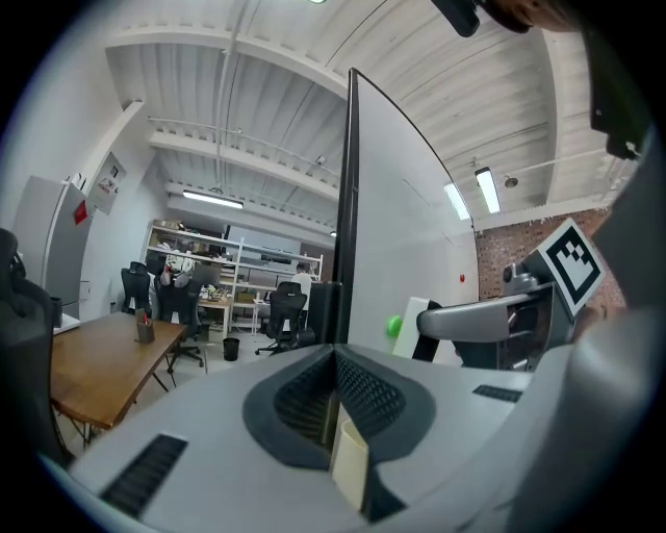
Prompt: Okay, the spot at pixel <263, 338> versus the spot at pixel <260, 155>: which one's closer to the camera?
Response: The spot at pixel <260, 155>

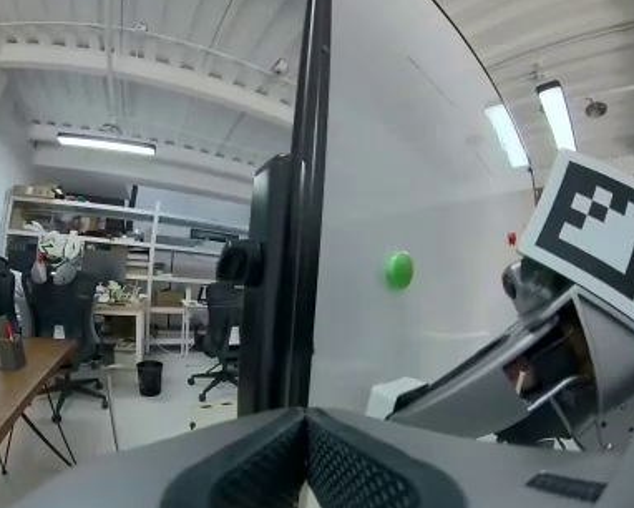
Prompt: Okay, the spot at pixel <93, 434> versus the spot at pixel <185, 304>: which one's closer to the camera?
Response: The spot at pixel <93, 434>

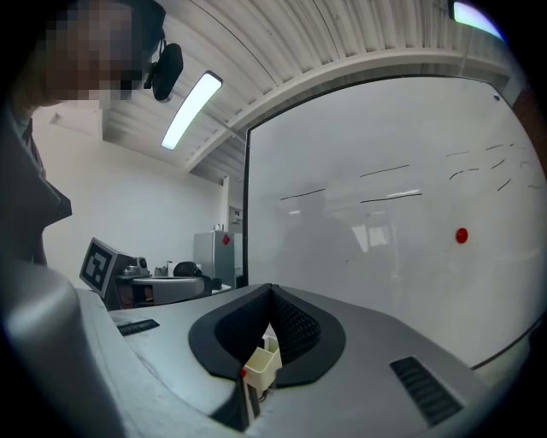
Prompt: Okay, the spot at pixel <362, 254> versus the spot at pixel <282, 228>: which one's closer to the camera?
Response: The spot at pixel <362, 254>

